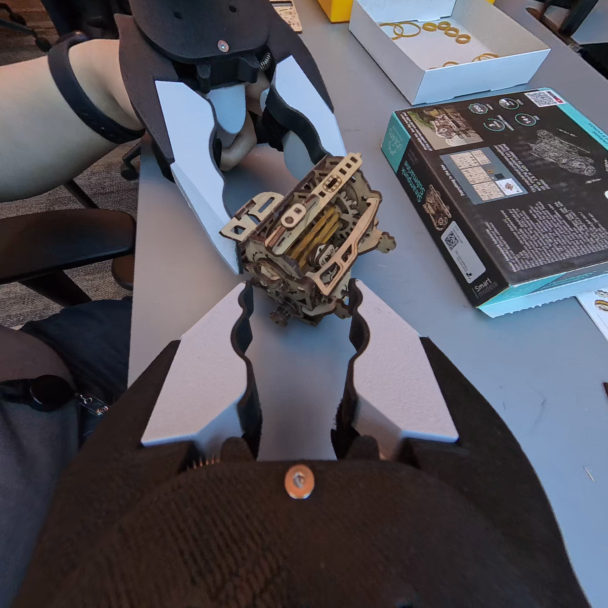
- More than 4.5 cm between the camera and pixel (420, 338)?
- yep
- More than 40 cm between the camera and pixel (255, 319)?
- nope
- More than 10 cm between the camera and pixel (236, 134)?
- yep
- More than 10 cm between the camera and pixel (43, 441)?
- yep
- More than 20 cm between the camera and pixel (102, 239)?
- yep
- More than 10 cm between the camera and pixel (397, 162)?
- yep
